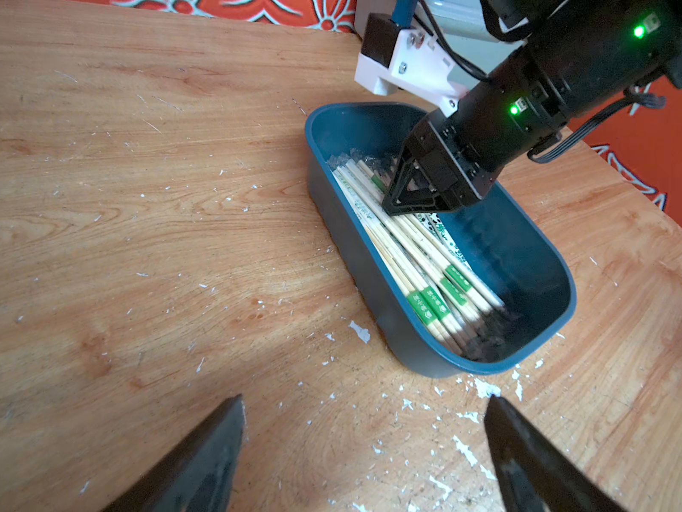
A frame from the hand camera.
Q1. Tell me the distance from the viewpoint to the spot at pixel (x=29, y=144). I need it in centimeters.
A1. 24.5

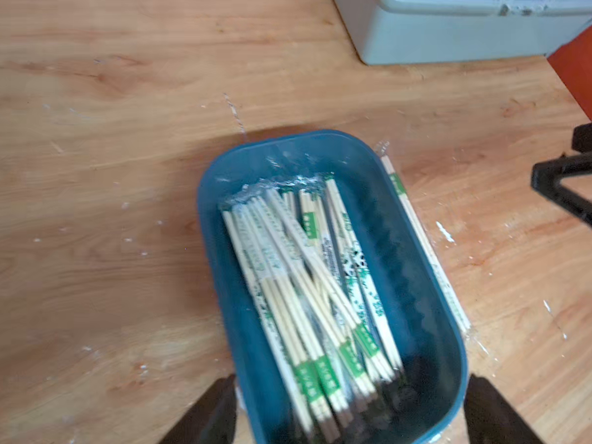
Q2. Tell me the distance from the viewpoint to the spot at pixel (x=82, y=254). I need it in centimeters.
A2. 30.5

